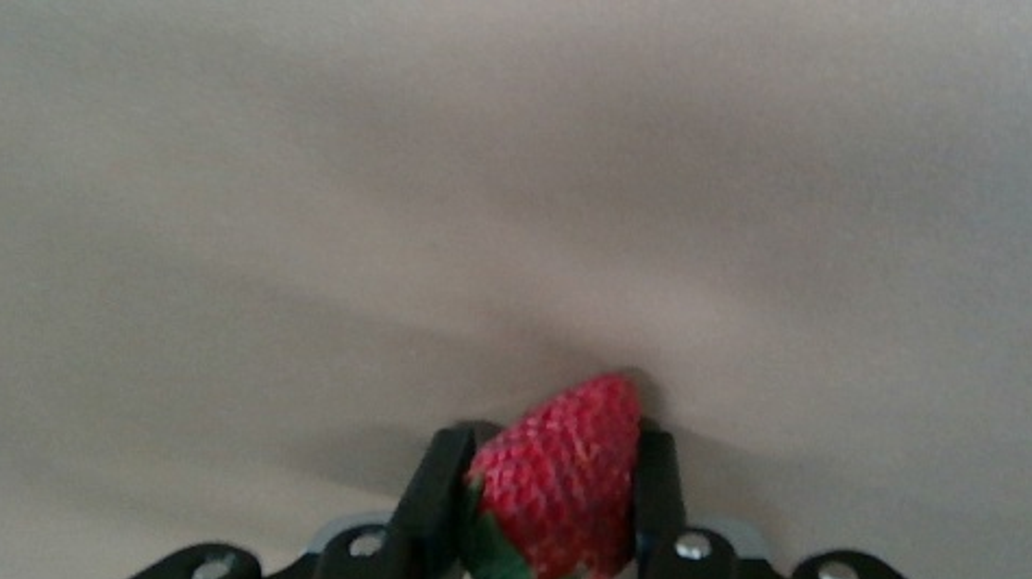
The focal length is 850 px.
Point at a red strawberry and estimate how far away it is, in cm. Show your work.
Position in the image: (547, 510)
Edges: (467, 487), (630, 495)
Size in pixels = sqrt((630 - 467)^2 + (495 - 487)^2) = 163 px
True size ≈ 2.6 cm
Depth = focal length * true size / size in pixels = 850 * 2.6 / 163 = 13.6 cm
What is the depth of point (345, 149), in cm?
14.1
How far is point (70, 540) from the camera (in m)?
0.167
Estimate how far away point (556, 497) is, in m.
0.131
